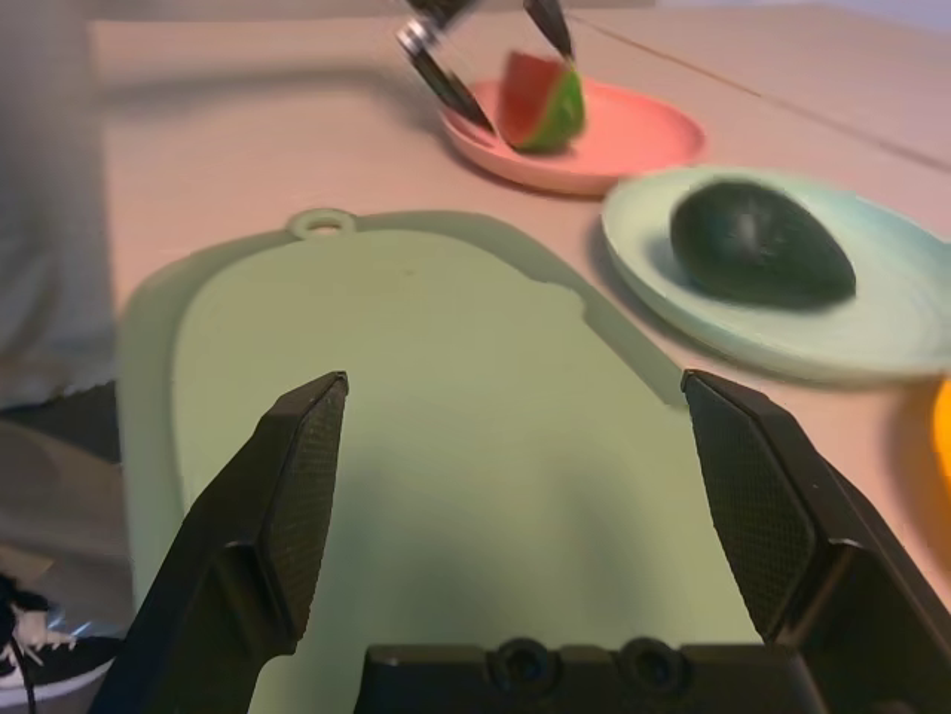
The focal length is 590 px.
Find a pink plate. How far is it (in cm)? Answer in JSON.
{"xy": [635, 134], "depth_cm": 45.4}
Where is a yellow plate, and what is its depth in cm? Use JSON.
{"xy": [945, 417], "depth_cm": 22.1}
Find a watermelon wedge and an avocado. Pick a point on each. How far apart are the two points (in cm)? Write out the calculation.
Watermelon wedge: pixel (540, 118), depth ~ 40.2 cm
Avocado: pixel (748, 244), depth ~ 27.5 cm
Offset across the image ~ 13.9 cm
Depth offset = 40.2 - 27.5 = 12.7 cm
Distance = sqrt(offset across the image**2 + depth offset**2) = sqrt(13.9**2 + 12.7**2) = 18.8 cm
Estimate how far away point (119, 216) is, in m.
0.336
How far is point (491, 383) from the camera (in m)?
0.252
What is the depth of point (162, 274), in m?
0.295
